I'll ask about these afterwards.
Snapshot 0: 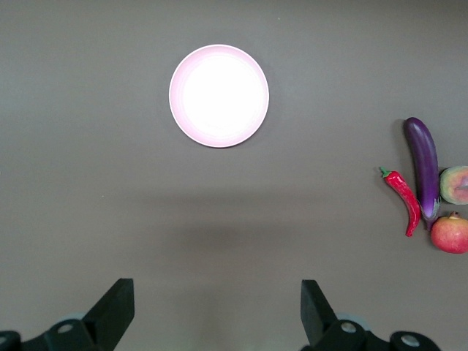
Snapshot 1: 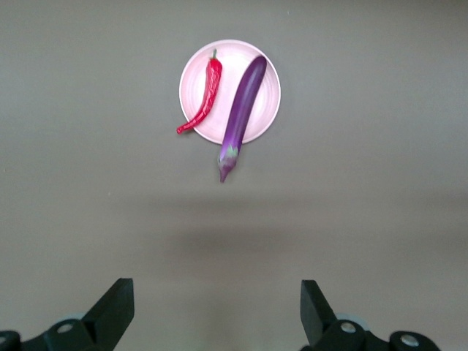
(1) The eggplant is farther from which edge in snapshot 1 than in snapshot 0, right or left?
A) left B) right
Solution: B
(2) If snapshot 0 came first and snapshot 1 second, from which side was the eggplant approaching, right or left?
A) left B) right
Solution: B
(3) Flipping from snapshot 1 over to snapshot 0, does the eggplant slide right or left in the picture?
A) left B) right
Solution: B
